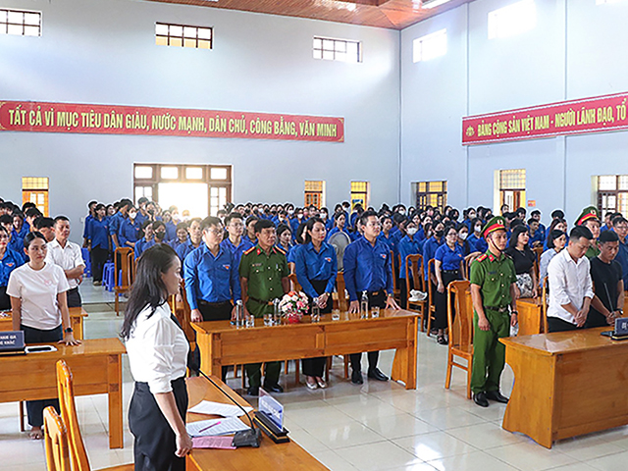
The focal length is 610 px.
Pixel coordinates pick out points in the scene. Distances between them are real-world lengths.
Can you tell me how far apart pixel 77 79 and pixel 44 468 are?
1261cm

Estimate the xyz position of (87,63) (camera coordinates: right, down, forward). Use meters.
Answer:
(-5.57, -4.24, 14.92)

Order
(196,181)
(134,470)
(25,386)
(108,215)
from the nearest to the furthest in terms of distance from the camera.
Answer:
(134,470), (25,386), (108,215), (196,181)

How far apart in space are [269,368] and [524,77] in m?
11.3

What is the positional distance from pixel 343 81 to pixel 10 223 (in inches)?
493

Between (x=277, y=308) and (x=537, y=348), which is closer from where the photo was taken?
(x=537, y=348)

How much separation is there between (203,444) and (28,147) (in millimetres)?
13656

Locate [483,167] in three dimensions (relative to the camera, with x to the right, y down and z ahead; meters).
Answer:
(4.32, -1.74, 15.71)

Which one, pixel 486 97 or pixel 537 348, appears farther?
pixel 486 97

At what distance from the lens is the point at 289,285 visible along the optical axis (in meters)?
6.19

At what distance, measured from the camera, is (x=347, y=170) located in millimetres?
18110

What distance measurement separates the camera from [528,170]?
1441 cm

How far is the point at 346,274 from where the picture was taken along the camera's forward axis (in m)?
6.37

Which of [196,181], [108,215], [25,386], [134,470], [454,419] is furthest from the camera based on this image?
[196,181]

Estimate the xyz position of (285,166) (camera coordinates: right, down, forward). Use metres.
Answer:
(-0.82, -1.96, 17.31)

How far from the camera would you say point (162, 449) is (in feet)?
8.77

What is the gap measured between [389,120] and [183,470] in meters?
16.7

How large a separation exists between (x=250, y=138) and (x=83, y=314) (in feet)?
37.4

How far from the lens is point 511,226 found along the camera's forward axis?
10481mm

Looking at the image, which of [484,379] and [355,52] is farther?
[355,52]

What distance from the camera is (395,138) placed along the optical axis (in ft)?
61.4

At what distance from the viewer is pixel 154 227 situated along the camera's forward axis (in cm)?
833

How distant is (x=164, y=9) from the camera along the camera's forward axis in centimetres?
1567
